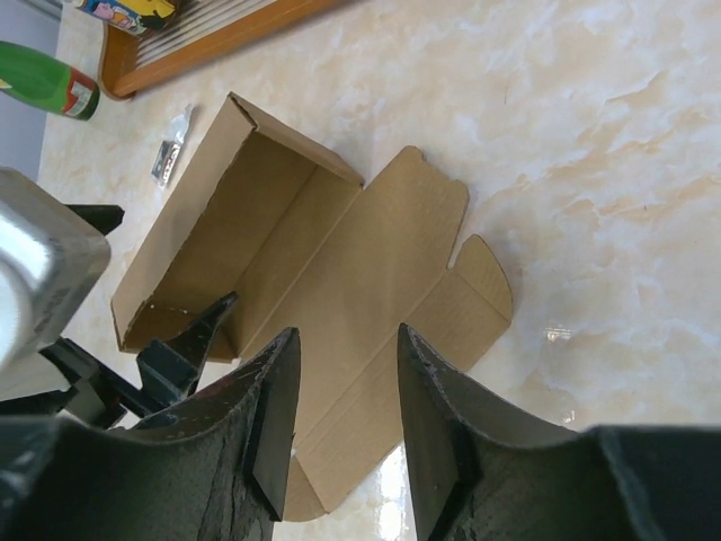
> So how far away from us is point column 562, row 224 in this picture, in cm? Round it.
~24 cm
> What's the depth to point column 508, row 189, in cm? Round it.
~26 cm
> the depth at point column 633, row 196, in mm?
~219 mm
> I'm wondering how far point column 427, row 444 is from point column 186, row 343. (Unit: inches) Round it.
~6 in
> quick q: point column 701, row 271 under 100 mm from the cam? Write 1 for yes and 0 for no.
0
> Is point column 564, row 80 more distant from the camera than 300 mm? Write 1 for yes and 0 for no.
0
